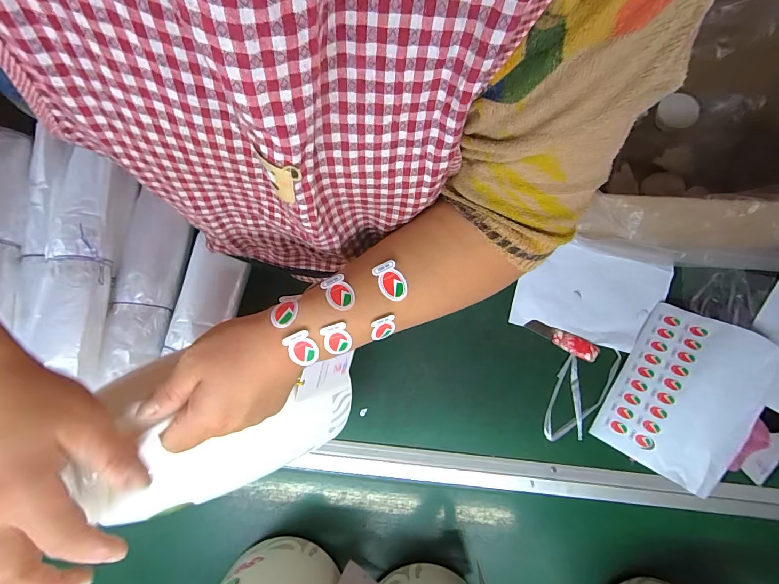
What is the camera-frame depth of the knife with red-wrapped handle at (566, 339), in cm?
53.2
